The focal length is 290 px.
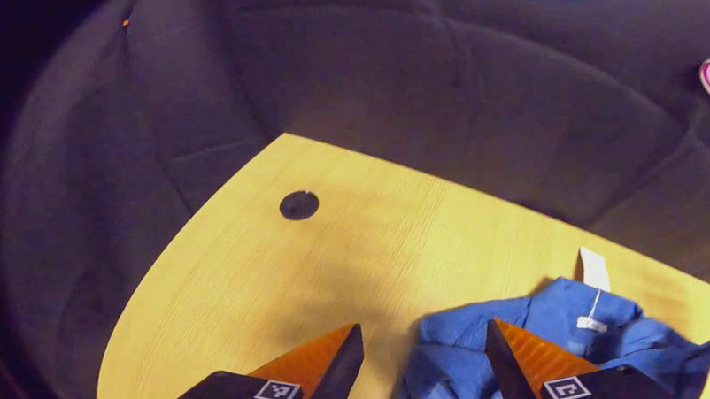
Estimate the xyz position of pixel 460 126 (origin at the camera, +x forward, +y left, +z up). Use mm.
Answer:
(303, -117, 100)

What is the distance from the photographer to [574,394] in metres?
0.05

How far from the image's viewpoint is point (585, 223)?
0.31m

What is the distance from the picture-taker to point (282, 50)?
331 mm

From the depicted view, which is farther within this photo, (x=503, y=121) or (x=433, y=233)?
(x=433, y=233)

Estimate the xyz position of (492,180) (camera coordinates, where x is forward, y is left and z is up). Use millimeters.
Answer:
(342, -179, 33)

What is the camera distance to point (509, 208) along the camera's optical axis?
40.9 cm

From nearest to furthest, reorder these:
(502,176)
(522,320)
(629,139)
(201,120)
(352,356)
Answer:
(352,356), (629,139), (522,320), (502,176), (201,120)

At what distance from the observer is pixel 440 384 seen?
216mm

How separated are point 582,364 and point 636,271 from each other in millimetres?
476

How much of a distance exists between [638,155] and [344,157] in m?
0.45

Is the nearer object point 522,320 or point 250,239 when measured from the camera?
point 522,320

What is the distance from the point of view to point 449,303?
0.31m

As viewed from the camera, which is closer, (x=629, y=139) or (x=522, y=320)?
(x=629, y=139)

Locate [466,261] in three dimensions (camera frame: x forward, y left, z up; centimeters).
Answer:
(35.1, -14.8, -9.4)

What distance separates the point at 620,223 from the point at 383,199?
362mm

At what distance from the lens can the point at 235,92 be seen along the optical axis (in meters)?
0.45

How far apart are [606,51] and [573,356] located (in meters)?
0.28

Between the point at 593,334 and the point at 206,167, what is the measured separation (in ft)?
2.65

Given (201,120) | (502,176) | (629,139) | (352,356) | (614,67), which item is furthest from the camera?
(201,120)

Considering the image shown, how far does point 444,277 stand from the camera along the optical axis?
33.7 centimetres

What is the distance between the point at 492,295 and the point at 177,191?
29.94 inches

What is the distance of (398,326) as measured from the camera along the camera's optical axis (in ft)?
0.96
